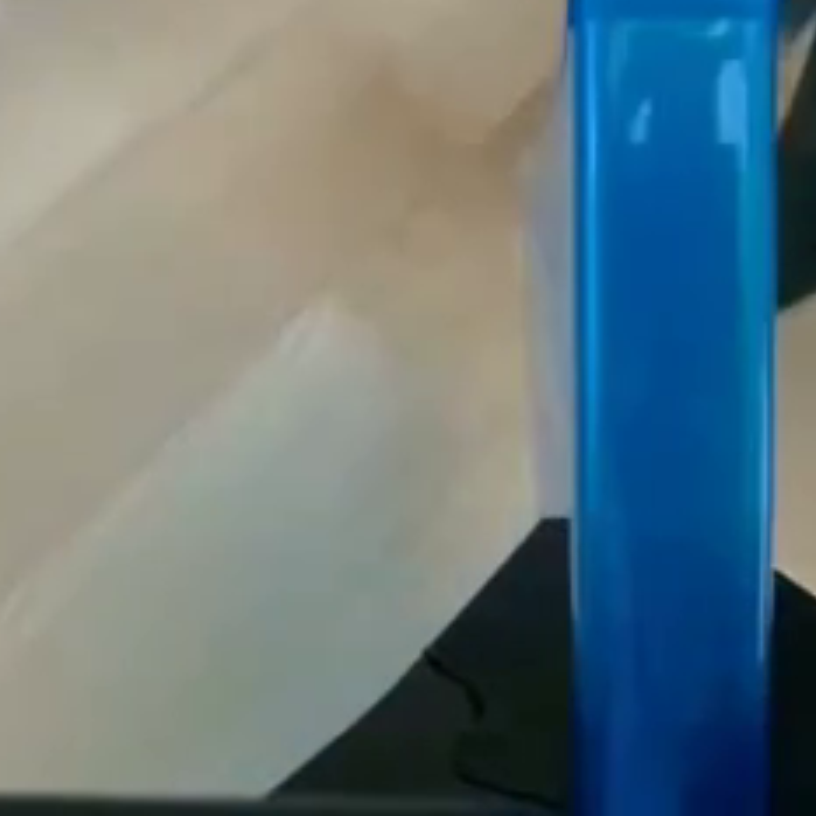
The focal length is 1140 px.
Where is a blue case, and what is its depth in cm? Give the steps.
Pixel: (677, 36)
Edges: (576, 464), (768, 464)
Size in the image = 768 - 576 = 192 px
Physical size ~ 1.1 cm
Distance from the camera = focal length * physical size / size in the image = 1140 * 1.1 / 192 = 6.5 cm
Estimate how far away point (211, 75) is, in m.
0.24
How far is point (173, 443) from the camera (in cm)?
22.5
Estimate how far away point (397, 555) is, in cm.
23.7
